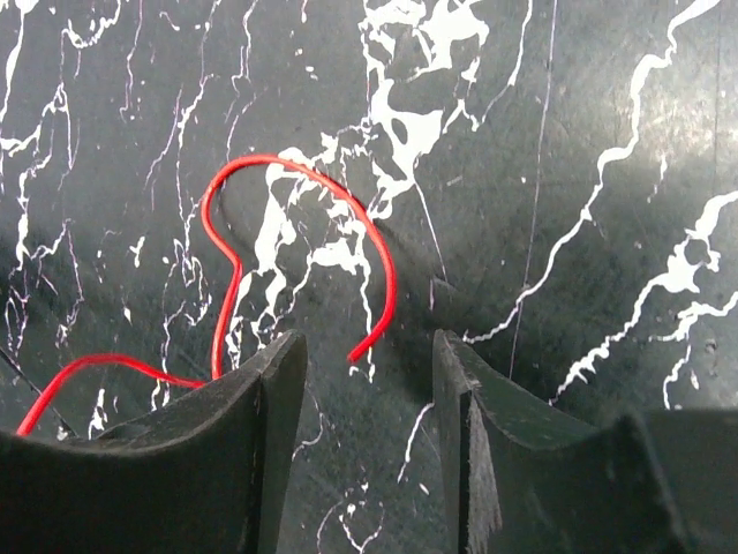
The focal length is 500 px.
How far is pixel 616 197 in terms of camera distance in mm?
134

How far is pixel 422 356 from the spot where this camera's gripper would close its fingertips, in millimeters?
31

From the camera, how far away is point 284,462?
0.391ft

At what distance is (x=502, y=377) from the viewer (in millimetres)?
100

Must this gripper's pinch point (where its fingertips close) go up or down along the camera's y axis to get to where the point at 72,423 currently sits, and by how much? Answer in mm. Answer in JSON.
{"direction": "down", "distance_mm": 66}

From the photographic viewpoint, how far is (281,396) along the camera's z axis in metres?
0.12

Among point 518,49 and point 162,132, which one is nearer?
point 518,49

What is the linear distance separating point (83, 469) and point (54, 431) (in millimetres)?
332

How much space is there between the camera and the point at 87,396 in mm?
284

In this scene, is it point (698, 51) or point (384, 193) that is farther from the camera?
point (384, 193)

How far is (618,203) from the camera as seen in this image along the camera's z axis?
5.29 inches

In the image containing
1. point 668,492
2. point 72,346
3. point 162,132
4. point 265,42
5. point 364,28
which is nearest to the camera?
point 668,492

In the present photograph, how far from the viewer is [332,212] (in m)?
0.18

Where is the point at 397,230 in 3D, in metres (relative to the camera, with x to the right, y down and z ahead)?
(0.010, -0.016, 0.170)

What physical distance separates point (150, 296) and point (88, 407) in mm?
94

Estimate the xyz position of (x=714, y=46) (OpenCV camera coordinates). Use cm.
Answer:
(8.5, -5.7, 11.9)

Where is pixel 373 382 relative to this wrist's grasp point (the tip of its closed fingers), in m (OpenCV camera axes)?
(0.002, 0.020, 0.035)

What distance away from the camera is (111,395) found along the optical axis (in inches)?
10.69

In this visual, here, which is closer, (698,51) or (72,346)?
(698,51)

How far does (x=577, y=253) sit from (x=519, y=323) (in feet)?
0.09

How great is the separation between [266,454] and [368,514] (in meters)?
0.11

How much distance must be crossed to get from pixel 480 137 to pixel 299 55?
2.97 inches

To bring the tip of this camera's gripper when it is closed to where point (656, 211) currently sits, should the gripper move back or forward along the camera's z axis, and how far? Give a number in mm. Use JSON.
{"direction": "back", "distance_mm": 20}

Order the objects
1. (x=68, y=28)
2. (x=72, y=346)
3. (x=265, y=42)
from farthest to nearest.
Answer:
1. (x=72, y=346)
2. (x=68, y=28)
3. (x=265, y=42)

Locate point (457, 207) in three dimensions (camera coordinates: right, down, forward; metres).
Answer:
(0.028, -0.022, 0.158)

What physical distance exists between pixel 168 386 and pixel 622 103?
0.735 feet

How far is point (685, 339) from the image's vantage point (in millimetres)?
130
